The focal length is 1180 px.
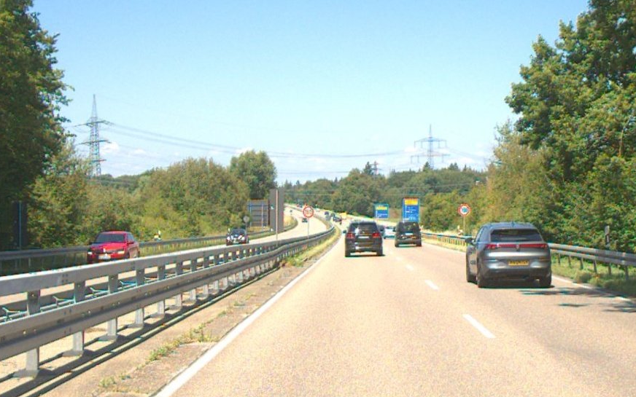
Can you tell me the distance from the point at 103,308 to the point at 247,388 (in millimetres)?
3567

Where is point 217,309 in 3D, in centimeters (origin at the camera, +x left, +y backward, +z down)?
(184, -2188, 195)

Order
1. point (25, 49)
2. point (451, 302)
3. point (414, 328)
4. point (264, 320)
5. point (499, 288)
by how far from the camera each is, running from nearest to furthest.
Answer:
point (414, 328), point (264, 320), point (451, 302), point (499, 288), point (25, 49)

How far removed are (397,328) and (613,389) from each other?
21.9ft

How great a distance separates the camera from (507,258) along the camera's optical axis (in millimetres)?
27041

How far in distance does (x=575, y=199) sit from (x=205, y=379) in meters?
38.8

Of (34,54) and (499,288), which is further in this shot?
(34,54)

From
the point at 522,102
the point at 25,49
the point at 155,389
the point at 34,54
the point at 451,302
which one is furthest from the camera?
the point at 522,102

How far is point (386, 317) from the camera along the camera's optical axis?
19.3 m

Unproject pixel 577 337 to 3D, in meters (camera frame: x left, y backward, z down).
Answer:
(-3.54, -15.88, 1.82)

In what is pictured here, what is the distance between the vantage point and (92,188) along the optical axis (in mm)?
75875

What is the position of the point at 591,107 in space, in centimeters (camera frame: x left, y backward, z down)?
(-1101, -4683, -350)

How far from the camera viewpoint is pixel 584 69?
5360cm

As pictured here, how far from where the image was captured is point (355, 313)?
20.3m

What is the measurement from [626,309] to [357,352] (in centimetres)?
823

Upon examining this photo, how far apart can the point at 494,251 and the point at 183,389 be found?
16.9 metres

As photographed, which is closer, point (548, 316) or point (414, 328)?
point (414, 328)

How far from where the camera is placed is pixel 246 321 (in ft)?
61.7

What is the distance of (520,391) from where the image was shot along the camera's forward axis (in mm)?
10765

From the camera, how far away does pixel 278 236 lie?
169 feet

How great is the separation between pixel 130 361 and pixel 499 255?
15158 mm

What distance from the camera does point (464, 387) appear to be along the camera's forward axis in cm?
1113

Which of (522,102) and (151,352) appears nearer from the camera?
(151,352)
